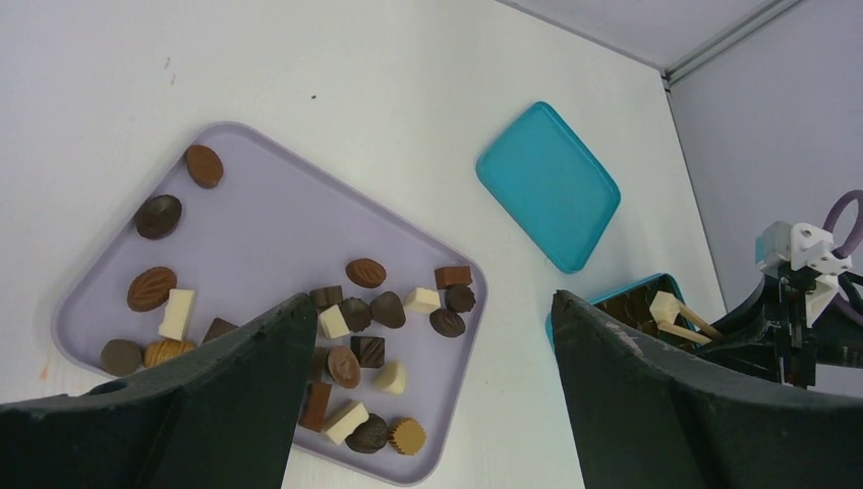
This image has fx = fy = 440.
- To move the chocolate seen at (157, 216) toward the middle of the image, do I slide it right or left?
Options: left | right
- right
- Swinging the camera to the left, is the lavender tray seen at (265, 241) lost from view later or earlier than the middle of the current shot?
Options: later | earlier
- later
